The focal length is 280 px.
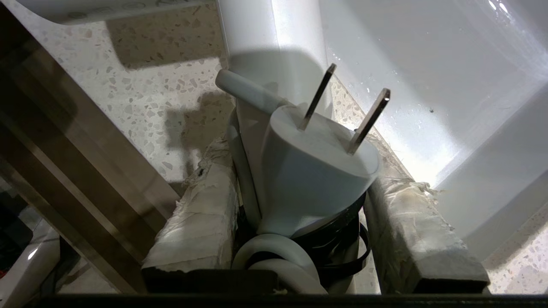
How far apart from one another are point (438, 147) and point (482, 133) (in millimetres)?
56

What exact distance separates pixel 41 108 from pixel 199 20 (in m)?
0.70

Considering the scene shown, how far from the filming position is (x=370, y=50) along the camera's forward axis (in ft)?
1.11

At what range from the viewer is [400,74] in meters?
0.34

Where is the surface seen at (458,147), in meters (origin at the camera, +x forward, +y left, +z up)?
(0.332, -0.219, 0.010)

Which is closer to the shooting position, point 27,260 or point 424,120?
point 424,120

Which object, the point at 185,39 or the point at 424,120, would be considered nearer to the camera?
the point at 185,39

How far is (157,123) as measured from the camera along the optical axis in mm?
174

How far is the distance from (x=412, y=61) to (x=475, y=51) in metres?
0.09

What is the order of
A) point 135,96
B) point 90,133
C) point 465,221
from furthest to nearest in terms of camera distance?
1. point 90,133
2. point 465,221
3. point 135,96

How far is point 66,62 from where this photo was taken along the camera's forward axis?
0.541 ft

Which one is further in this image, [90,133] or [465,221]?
[90,133]

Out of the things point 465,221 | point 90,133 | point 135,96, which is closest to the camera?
point 135,96

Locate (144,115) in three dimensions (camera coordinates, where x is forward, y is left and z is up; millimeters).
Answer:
(173, 82, 25)

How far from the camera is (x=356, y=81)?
0.34 meters

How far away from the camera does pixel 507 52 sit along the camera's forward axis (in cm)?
34.9

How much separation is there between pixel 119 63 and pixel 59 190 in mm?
545

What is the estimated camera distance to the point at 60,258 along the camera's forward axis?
0.74 metres

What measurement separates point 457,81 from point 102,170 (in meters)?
0.76

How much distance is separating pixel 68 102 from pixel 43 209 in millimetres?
287

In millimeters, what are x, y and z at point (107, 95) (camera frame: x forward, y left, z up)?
(169, 104, 37)

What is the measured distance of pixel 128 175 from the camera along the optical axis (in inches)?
28.00

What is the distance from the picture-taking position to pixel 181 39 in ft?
0.57
